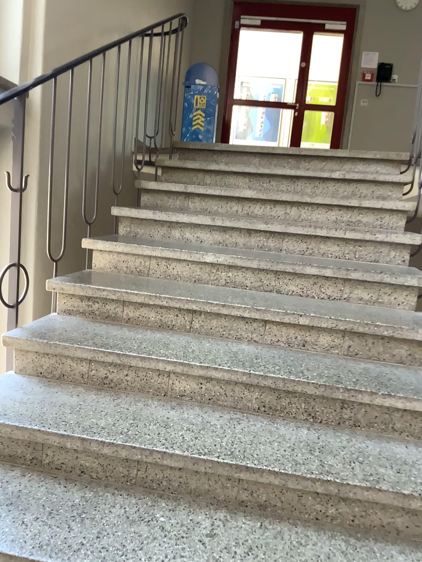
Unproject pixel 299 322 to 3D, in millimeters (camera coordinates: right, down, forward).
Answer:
(350, 189, 1847)

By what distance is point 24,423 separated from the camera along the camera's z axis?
146cm

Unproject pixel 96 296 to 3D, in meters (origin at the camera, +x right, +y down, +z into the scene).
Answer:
(-0.49, 0.09, 2.00)

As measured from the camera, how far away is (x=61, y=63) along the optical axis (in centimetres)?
253

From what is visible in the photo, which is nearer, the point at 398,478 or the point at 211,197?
the point at 398,478

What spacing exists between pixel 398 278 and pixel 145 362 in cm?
112

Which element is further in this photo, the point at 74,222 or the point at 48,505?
the point at 74,222

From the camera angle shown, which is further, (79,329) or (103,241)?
(103,241)

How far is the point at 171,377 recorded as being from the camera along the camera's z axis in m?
1.68

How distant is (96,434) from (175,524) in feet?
1.14

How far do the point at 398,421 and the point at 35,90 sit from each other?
2.04 meters

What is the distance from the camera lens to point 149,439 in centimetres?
141

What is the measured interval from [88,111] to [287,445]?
7.06ft

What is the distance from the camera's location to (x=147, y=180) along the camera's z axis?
9.70 feet

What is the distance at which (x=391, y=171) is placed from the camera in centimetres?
299

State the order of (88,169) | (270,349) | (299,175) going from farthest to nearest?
(299,175)
(88,169)
(270,349)

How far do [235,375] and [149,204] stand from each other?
1486mm

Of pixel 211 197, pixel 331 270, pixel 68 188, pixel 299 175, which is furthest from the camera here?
pixel 299 175

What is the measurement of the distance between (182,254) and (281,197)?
0.77 m

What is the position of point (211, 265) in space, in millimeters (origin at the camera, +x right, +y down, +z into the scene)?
(4, -44, 2240)

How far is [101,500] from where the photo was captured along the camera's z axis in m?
1.34

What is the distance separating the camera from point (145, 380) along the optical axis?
67.0 inches

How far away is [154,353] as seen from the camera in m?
1.71
